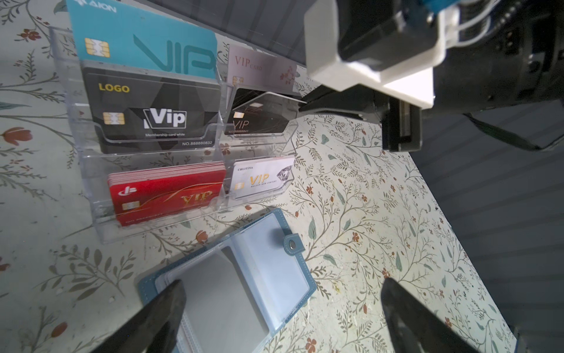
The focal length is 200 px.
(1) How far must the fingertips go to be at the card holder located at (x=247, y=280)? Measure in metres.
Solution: Around 0.116 m
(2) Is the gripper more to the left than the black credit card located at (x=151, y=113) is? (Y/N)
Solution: N
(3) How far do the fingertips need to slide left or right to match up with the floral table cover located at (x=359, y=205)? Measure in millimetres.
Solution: Right 148 mm
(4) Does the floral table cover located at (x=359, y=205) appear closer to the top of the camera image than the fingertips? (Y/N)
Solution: Y
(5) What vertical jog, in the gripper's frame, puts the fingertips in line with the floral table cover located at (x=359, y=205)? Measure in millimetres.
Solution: Down 122 mm
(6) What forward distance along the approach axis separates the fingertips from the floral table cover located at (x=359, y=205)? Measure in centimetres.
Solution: Around 24.6 cm
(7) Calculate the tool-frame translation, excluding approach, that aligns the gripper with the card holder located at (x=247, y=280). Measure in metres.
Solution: Left 0.033 m, then down 0.086 m
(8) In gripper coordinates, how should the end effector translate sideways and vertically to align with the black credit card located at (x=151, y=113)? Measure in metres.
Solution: Left 0.099 m, then up 0.060 m
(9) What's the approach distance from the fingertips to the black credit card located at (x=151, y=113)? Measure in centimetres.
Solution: Around 9.8 cm
